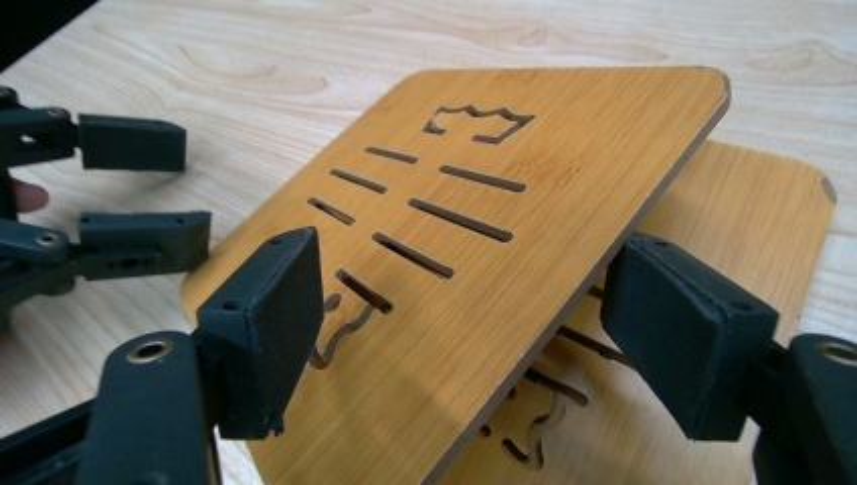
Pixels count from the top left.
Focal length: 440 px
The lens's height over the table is 13.0 cm.
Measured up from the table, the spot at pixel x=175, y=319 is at 0.0 cm.
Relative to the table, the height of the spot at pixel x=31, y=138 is 4.8 cm.
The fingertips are 3.2 cm off the table.
